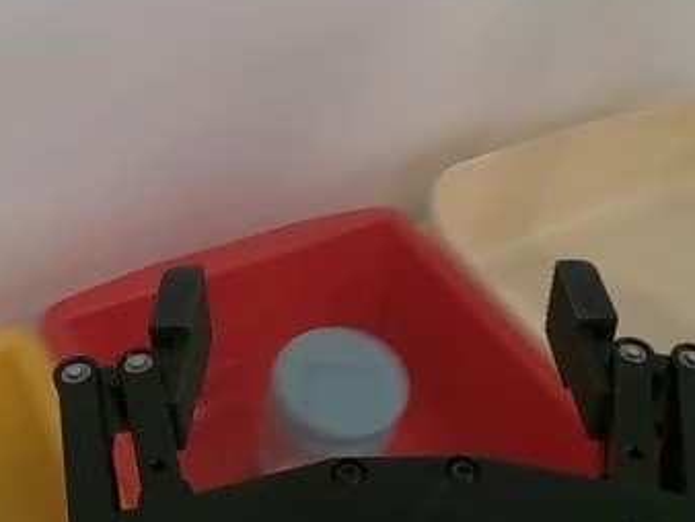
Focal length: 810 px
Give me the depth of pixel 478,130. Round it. Somewhere near 51 cm.
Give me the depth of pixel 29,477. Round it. Somewhere near 34 cm.
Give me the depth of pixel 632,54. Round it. Somewhere near 56 cm.
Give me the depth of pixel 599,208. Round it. Somewhere near 61 cm.
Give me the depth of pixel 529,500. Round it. Somewhere near 11 cm.
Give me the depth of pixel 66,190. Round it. Somewhere near 34 cm.
